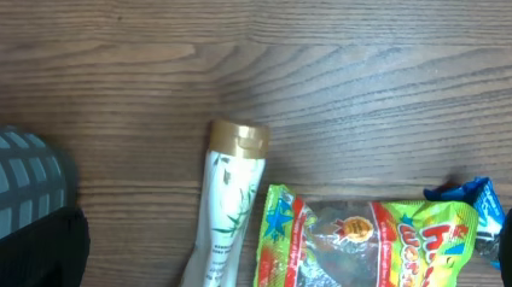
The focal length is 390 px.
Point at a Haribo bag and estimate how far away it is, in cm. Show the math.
Pixel: (350, 253)
Edges: (258, 245), (465, 264)
Size in the image = sqrt((465 - 258)^2 + (264 - 245)^2) = 208 px
Actual size ≈ 16.8 cm
Distance = focal length * actual size / size in the image = 390 * 16.8 / 208 = 31.5 cm
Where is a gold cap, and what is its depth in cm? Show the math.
Pixel: (237, 138)
Edges: (210, 135), (267, 143)
Size in the image = sqrt((267 - 210)^2 + (143 - 135)^2) = 58 px
Actual size ≈ 4.6 cm
Distance = focal length * actual size / size in the image = 390 * 4.6 / 58 = 30.9 cm
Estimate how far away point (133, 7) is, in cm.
35.7
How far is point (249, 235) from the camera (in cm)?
34.4
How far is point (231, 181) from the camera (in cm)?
29.8
